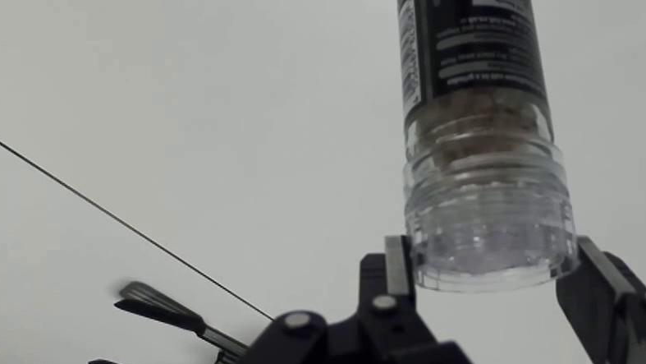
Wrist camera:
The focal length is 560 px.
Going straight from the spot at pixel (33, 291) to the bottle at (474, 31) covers 58.4 centimetres.
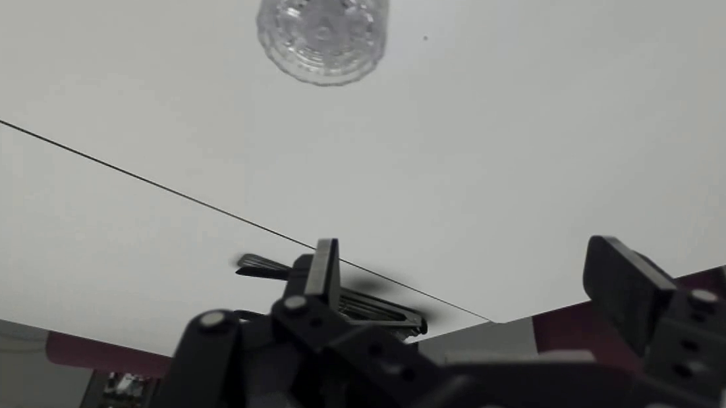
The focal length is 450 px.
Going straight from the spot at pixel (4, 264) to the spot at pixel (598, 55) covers 80.9 centimetres.
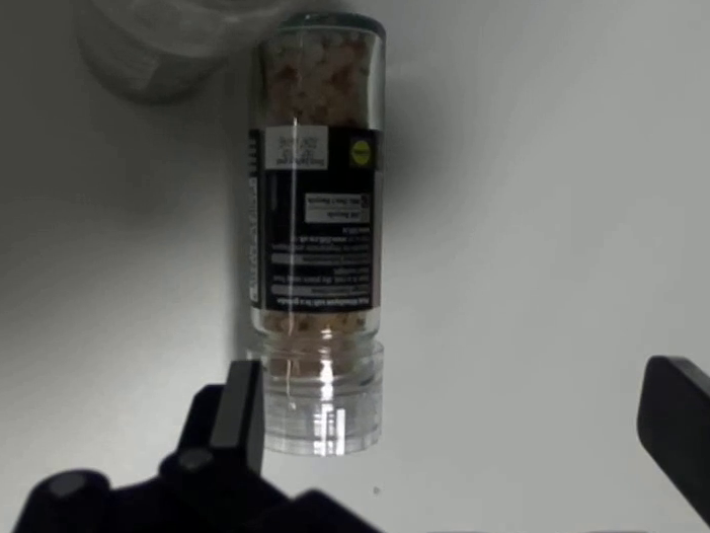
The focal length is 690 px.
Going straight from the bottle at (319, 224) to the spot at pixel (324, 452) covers 7.0 centimetres.
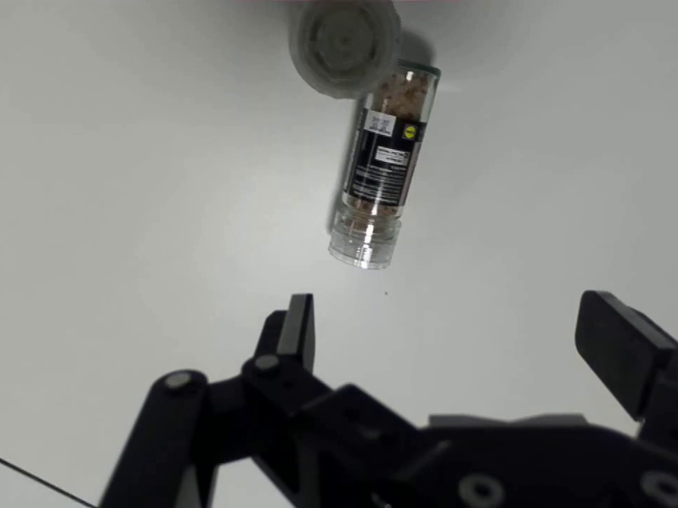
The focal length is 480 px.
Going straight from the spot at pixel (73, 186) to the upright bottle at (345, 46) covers 22.6 centimetres.
